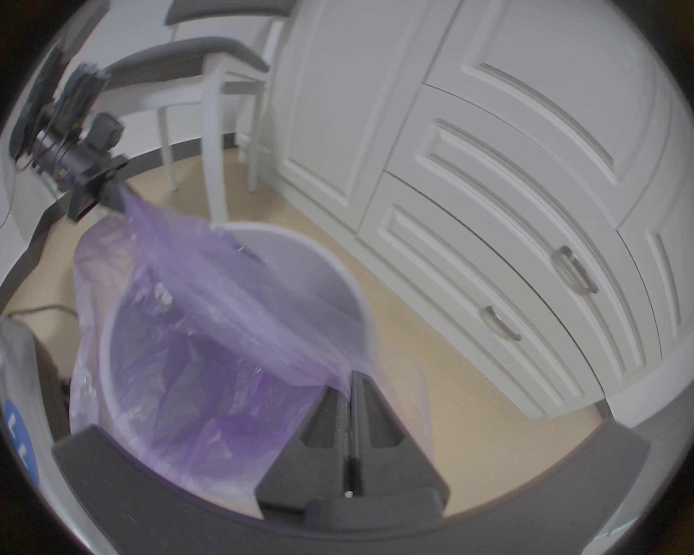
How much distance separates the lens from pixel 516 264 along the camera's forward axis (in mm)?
257

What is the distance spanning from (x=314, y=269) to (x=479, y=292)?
1.086 feet

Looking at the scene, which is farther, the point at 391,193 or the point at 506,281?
the point at 391,193

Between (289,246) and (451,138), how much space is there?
0.306 metres

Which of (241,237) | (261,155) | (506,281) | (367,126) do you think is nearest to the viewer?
(241,237)

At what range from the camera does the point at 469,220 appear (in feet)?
0.937

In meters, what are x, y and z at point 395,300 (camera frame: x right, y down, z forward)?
(0.132, 0.061, 0.491)

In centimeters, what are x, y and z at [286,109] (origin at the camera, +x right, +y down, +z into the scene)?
(-17.8, -49.3, 41.8)

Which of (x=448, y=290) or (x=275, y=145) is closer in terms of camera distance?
(x=448, y=290)

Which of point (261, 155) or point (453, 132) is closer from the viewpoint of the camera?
point (453, 132)

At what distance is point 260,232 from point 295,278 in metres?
0.064

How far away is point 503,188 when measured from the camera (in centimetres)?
22.2

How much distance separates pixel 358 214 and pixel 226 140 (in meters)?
0.991

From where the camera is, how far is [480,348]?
1.271ft

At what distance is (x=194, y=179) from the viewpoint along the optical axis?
58.1 centimetres

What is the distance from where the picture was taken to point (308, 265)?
7.80 inches

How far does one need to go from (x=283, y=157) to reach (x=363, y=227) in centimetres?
36.4

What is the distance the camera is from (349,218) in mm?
474

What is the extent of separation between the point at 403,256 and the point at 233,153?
1.035 meters

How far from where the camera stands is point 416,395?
34.3 centimetres

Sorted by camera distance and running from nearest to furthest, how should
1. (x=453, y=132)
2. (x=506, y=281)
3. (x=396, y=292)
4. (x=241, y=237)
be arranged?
(x=241, y=237) < (x=453, y=132) < (x=506, y=281) < (x=396, y=292)

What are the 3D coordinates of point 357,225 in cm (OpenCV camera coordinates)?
(2.7, -13.4, 46.8)

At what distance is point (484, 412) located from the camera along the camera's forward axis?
0.346m
